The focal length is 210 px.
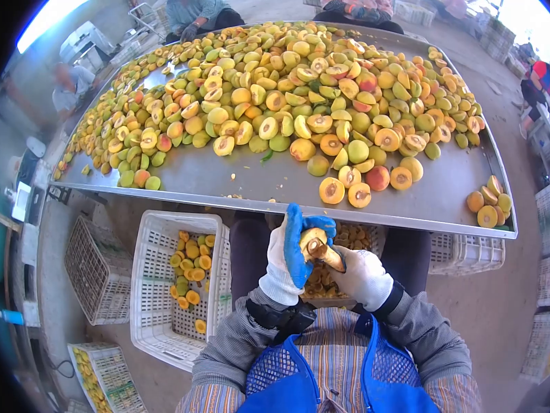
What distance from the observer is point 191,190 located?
1.795 ft

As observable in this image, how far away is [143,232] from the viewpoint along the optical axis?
69.5 centimetres

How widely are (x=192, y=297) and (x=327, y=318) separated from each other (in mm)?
648

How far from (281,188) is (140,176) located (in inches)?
17.38

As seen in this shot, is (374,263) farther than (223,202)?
No

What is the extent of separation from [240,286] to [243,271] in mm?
37

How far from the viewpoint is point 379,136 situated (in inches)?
18.17

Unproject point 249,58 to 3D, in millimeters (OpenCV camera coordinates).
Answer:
(-100, -508, 598)

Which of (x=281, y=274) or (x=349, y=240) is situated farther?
(x=349, y=240)

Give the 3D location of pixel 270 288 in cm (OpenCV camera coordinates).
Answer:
(-0.8, 11.3, 27.9)

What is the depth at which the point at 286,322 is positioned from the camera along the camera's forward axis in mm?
287

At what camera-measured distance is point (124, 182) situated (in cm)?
55.9

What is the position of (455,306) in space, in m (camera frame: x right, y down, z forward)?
(0.855, 0.478, 0.646)

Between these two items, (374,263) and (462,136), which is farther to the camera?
(462,136)

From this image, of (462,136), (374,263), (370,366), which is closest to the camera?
(370,366)

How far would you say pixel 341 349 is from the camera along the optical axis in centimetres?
24.8

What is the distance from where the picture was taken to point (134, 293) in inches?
23.71

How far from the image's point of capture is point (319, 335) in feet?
0.988

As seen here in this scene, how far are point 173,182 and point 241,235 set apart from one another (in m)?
0.273

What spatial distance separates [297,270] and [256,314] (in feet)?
0.293

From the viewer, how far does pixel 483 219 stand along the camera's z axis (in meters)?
0.367

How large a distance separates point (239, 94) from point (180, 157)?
0.263 metres

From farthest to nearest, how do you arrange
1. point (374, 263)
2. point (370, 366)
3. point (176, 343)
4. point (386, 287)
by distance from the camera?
1. point (176, 343)
2. point (374, 263)
3. point (386, 287)
4. point (370, 366)
